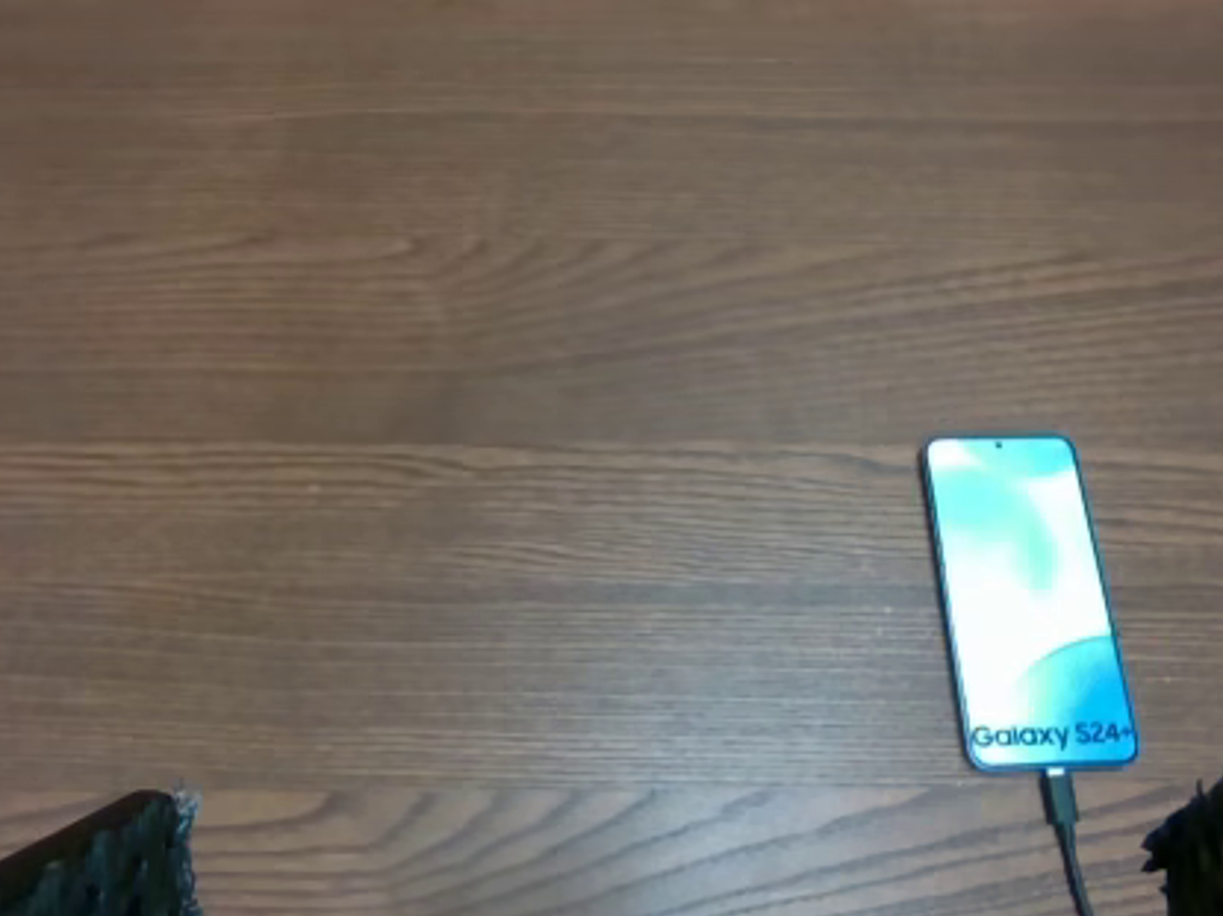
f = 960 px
Query: Please work out how wide the phone is. I need it in cm.
Result: Roughly 7.7 cm.
Query: From the camera, how far is the phone in cm?
Result: Roughly 41.9 cm from the viewpoint.
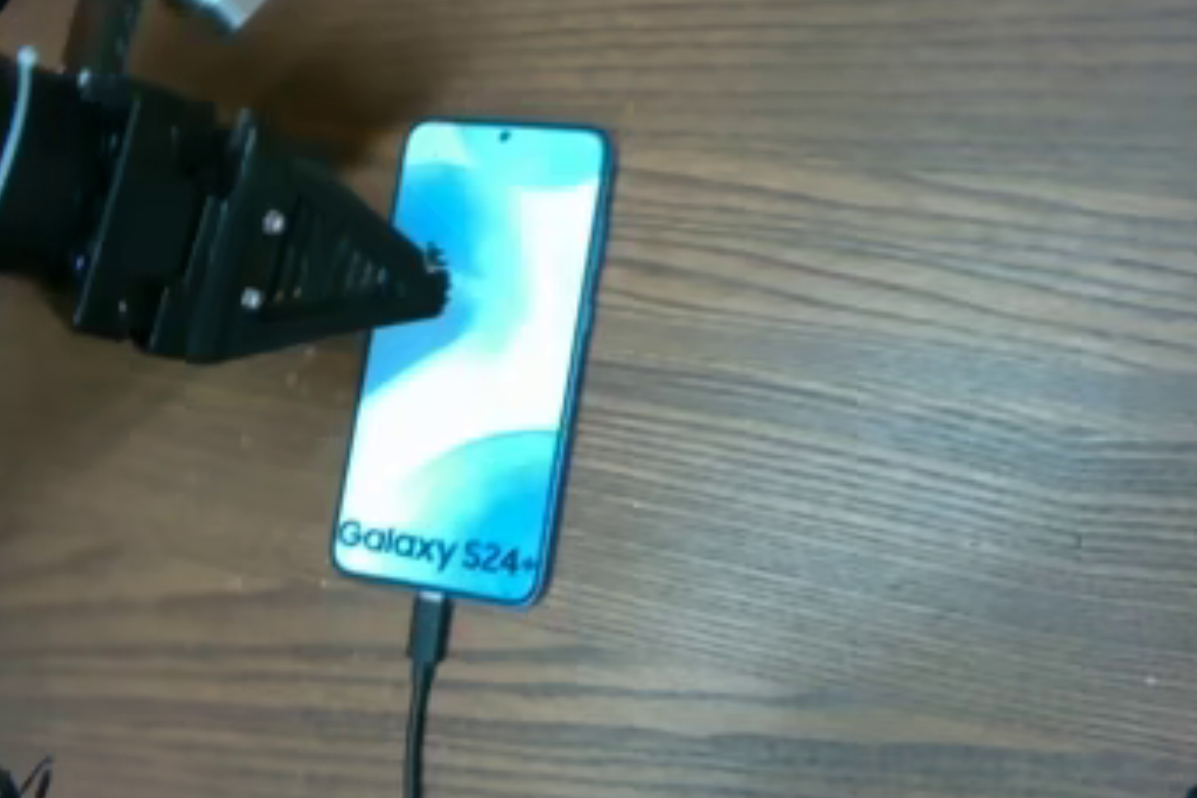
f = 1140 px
Query: From the camera, how far is the phone in cm?
Result: Roughly 37.3 cm from the viewpoint.
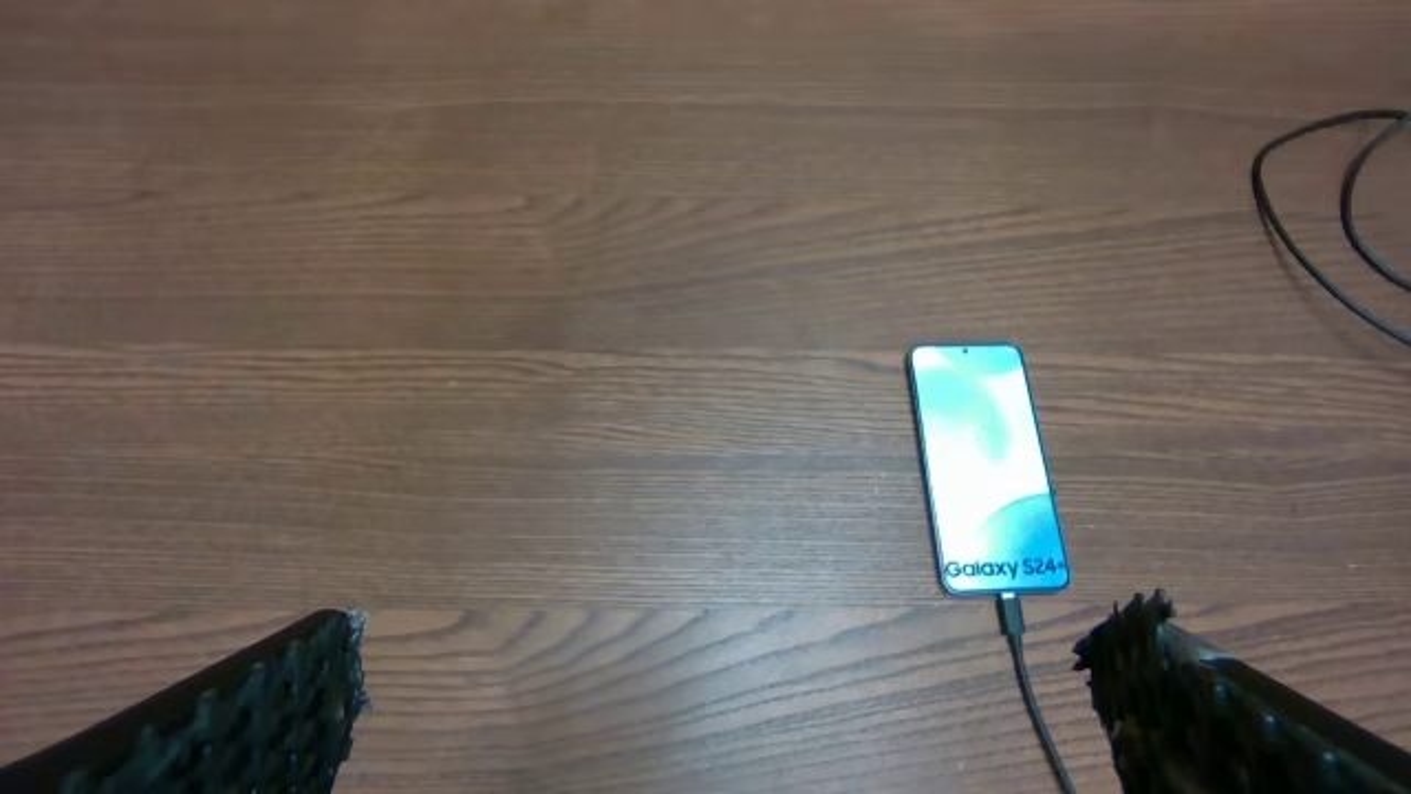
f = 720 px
Query: From the camera, how far is the phone in cm?
Result: Roughly 41.9 cm from the viewpoint.
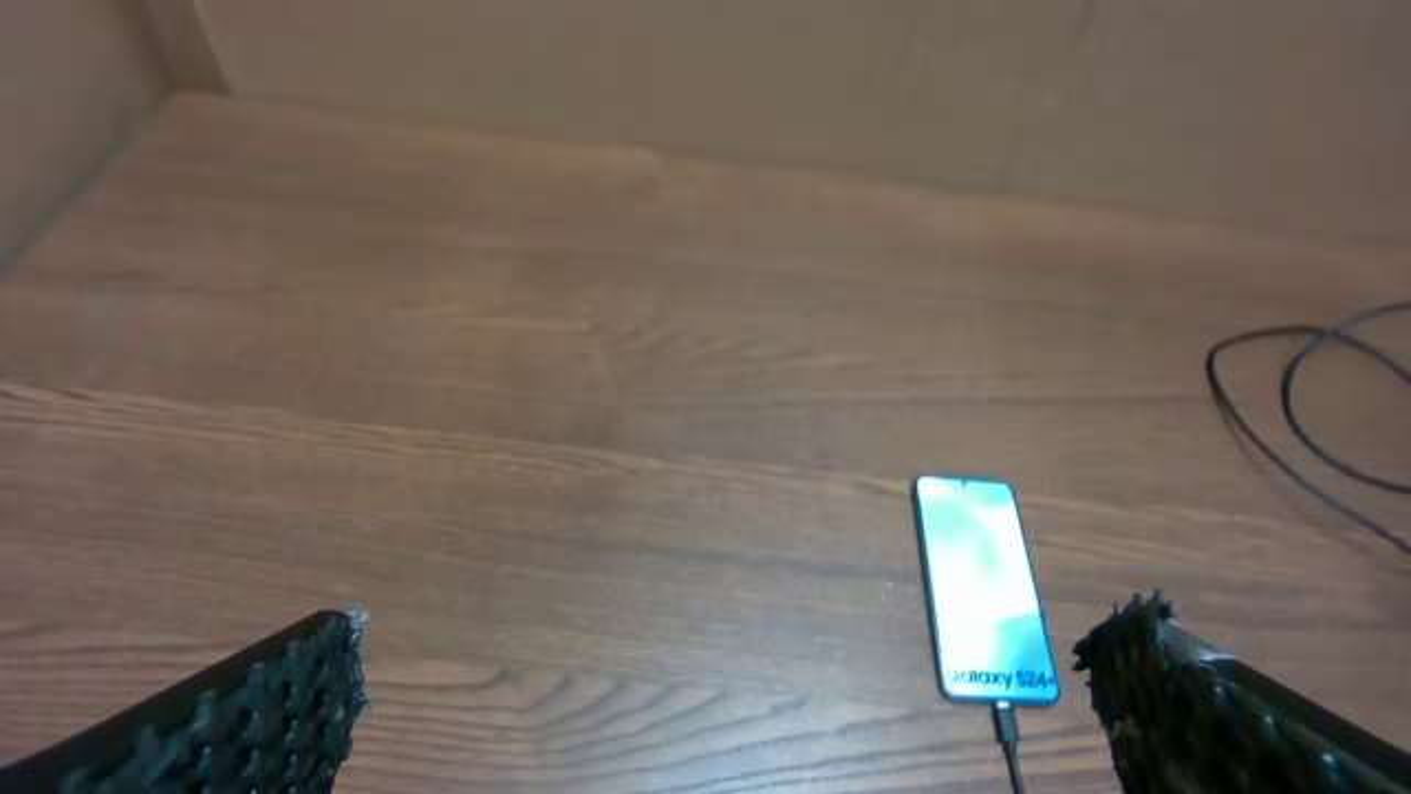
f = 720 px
Query: From the camera, how far is the phone in cm?
Result: Roughly 48.6 cm from the viewpoint.
